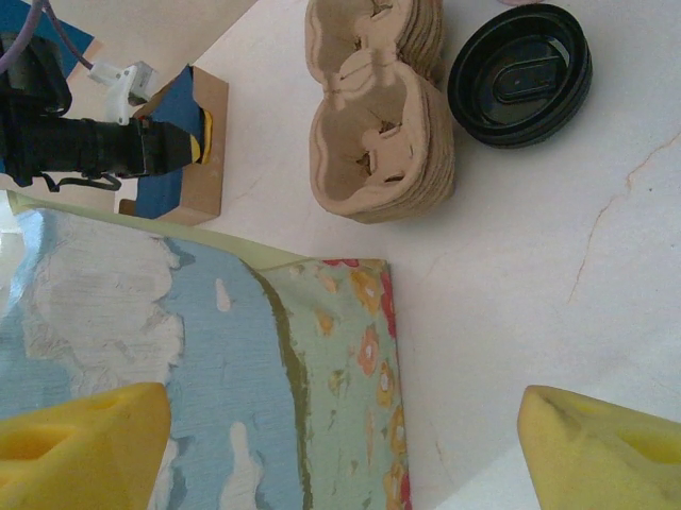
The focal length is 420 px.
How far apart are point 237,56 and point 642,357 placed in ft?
1.98

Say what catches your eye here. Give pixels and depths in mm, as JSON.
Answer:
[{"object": "brown cardboard box", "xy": [206, 189], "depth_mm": 559}, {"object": "black lid", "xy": [519, 74], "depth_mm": 291}]

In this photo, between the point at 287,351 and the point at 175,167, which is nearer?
the point at 287,351

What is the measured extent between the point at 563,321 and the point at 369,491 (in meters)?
0.17

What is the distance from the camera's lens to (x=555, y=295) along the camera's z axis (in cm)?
27.7

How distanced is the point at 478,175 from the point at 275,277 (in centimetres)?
18.1

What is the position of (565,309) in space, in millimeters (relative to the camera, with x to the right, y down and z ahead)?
(149, 36, 272)

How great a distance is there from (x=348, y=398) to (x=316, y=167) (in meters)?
0.17

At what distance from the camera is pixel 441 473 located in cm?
31.1

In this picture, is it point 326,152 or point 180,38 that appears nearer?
point 326,152

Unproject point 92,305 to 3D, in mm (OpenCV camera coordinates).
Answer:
(-102, 21, 171)

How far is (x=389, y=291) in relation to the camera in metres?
0.35

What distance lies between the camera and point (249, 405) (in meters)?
0.21

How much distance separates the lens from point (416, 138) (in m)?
0.27

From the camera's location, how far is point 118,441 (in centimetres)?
7.5

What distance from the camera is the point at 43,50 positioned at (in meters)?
0.40

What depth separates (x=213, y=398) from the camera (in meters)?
0.19

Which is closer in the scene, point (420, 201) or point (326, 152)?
point (420, 201)
